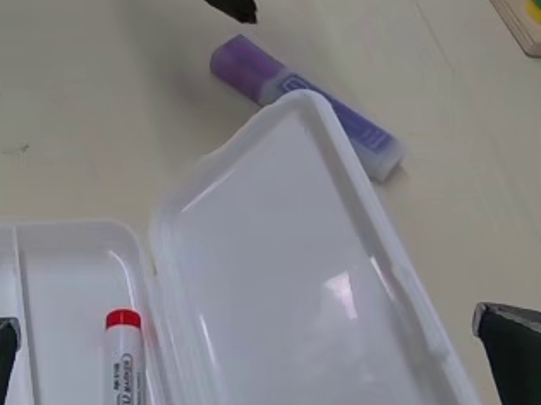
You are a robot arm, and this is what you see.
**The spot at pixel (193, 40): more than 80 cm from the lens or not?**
no

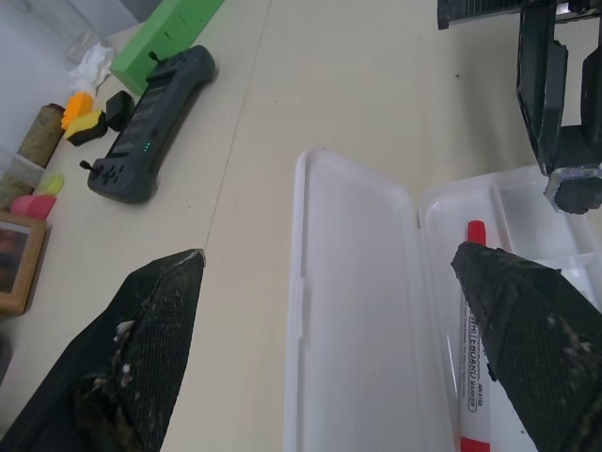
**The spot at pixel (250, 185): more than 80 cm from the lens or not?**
no

